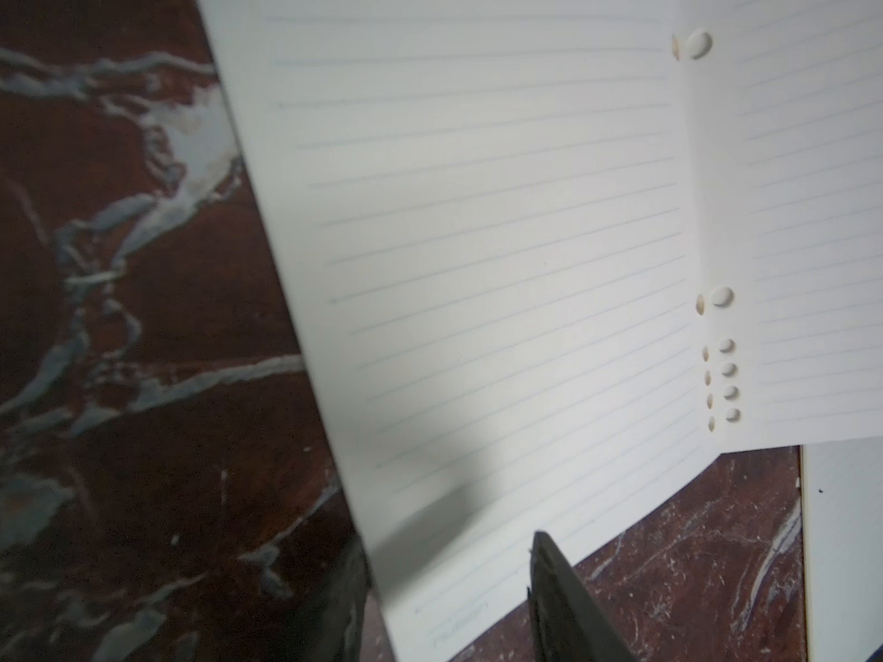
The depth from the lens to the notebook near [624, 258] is five inches.
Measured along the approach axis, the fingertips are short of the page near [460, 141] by two inches.
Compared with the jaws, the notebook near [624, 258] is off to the right.
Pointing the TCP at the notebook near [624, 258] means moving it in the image up.
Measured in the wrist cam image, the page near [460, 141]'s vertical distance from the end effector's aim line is three inches up.
